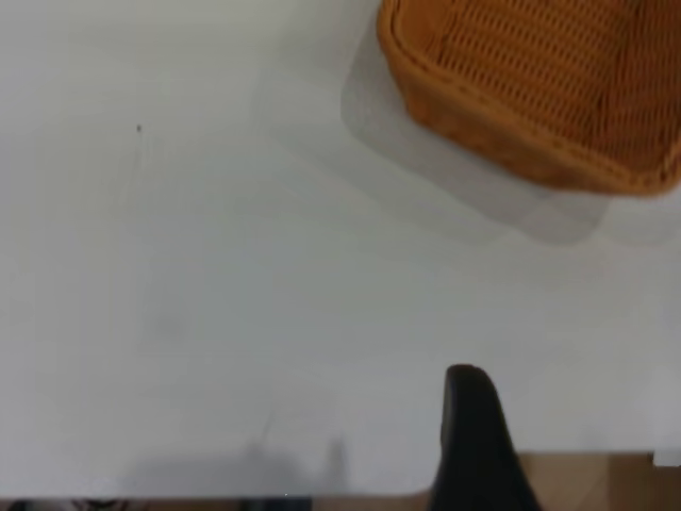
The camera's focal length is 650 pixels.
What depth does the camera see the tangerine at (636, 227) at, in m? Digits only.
Not in frame.
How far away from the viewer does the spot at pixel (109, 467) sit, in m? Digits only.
0.382
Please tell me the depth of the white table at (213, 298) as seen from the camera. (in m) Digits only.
0.415
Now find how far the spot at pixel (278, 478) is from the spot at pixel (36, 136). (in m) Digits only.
0.268
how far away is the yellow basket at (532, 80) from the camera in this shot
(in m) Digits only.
0.482
